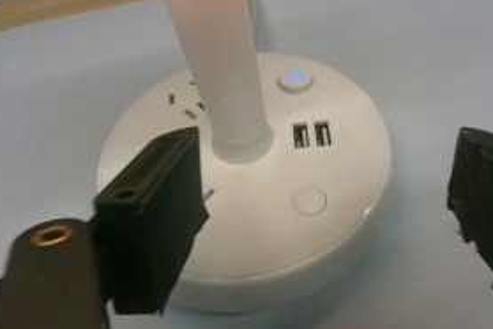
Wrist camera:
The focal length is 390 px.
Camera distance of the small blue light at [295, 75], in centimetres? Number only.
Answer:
17
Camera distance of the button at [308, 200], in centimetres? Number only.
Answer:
13
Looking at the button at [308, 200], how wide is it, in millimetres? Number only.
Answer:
12
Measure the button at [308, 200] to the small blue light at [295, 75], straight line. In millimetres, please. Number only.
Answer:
64
